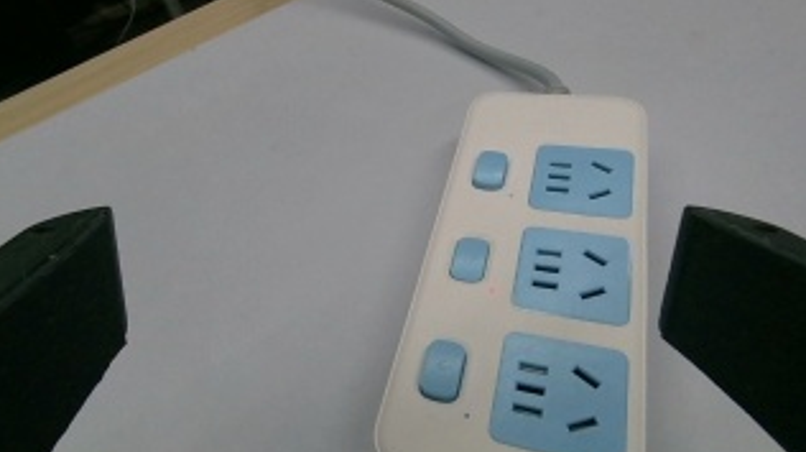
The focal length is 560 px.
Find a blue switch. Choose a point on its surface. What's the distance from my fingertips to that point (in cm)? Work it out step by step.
Where the fingertips would meet: at (401, 229), depth ≈ 11.2 cm
Blue switch: at (445, 356), depth ≈ 16.7 cm
Ahead = object depth - fingertip depth = 16.7 - 11.2 = 5.5 cm
Right of the fingertips ≈ 1.8 cm
Down from the fingertips ≈ 3.9 cm
Total distance = sqrt(ahead^2 + right^2 + down^2) = sqrt(5.5^2 + 1.8^2 + 3.9^2) = 7.0 cm
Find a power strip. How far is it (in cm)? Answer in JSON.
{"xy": [511, 425], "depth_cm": 15.2}
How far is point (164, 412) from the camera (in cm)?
20.8
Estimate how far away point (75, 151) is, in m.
0.33
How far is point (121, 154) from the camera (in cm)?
31.9
